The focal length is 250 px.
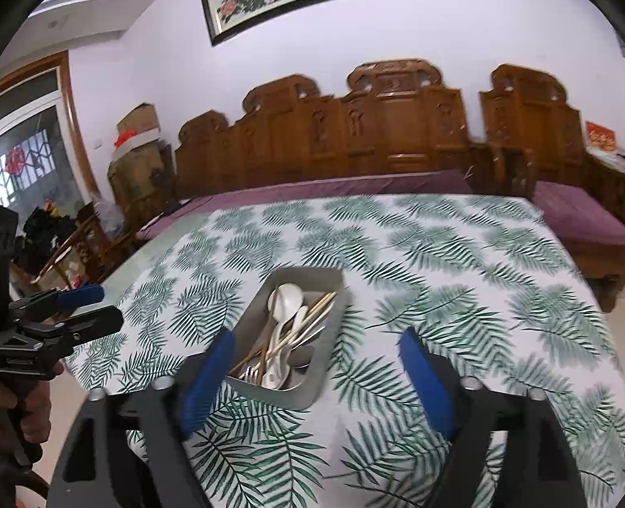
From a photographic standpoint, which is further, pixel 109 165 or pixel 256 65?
pixel 109 165

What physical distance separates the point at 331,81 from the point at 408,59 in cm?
46.4

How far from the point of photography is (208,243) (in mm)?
724

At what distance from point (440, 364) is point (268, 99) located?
1.69m

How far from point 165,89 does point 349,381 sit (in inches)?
96.84

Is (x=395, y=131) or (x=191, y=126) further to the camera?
(x=191, y=126)

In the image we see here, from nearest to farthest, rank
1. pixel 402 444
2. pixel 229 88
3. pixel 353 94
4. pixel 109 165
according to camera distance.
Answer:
pixel 402 444 → pixel 353 94 → pixel 229 88 → pixel 109 165

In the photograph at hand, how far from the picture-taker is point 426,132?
3.694 feet

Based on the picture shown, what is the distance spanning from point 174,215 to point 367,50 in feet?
5.33

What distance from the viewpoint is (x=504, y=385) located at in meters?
0.20

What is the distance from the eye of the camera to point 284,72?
50.36 inches

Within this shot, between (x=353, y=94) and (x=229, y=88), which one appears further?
(x=229, y=88)

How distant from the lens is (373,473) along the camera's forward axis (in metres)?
0.17

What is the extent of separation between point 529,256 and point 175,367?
0.67m

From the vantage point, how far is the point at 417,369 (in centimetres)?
9.2

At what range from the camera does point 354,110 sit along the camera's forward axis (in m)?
1.24

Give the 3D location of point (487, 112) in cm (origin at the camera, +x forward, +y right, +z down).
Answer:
(94.7, 90.9, -76.4)

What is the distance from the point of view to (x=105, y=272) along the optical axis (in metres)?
1.15

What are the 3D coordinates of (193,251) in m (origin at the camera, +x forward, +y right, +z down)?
(0.703, -0.357, -0.010)

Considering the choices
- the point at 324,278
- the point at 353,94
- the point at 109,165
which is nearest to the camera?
the point at 324,278

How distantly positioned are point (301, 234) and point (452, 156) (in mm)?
1004

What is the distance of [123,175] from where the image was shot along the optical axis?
5.234 ft

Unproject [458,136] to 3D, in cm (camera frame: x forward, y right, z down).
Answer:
(106.1, 74.9, -61.9)
